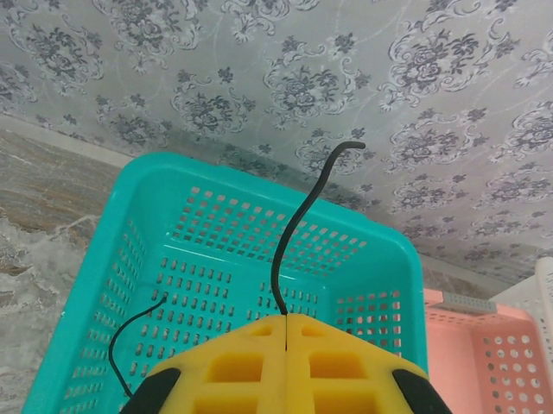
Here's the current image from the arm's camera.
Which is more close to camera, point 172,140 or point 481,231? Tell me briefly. Point 172,140 is closer to the camera.
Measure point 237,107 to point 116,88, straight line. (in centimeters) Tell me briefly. They're about 9.9 cm apart.
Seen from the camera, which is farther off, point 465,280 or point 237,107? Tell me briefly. That's point 465,280.
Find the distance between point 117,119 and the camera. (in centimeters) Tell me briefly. Close to 30.7 cm.
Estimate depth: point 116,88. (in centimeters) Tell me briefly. About 27.3 cm from the camera.
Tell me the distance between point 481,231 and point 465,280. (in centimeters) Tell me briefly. It comes to 12.1 cm.
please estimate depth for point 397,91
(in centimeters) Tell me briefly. I'd say 24.0 cm.
